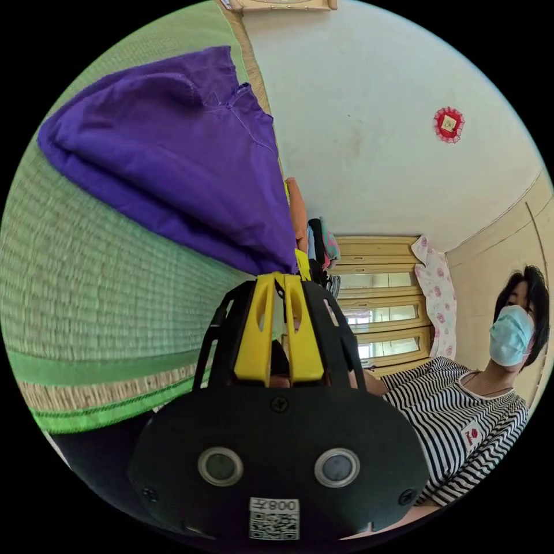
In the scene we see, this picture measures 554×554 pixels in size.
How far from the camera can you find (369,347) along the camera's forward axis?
147.4 centimetres

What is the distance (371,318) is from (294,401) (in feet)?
5.903

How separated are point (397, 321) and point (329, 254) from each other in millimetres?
1102

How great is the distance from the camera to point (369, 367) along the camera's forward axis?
4.528 ft

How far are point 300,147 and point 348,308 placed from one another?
1.469 m

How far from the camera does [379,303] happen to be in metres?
1.521

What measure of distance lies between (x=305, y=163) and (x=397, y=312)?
5.599ft

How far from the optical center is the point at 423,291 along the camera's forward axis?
53.93 inches

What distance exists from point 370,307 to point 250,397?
5.882 feet

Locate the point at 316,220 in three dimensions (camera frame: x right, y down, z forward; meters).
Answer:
(0.319, -0.511, 1.272)

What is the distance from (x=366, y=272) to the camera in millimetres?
1588

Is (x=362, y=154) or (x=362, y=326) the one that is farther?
(x=362, y=326)

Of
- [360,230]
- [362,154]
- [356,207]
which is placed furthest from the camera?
[360,230]

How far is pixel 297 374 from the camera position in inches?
2.46

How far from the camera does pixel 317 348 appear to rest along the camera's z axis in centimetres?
7.2

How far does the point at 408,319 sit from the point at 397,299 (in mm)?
276

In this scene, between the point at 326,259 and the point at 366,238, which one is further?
the point at 366,238

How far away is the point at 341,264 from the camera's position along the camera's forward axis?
1655 mm

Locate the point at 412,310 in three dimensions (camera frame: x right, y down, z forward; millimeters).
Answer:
(1538, 333, 1465)

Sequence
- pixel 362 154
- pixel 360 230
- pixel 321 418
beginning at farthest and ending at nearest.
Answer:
pixel 360 230 → pixel 362 154 → pixel 321 418

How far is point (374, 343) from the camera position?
145.2 cm

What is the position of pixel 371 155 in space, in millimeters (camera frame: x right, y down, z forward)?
(586, -791, 733)

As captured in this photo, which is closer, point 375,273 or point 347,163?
point 347,163
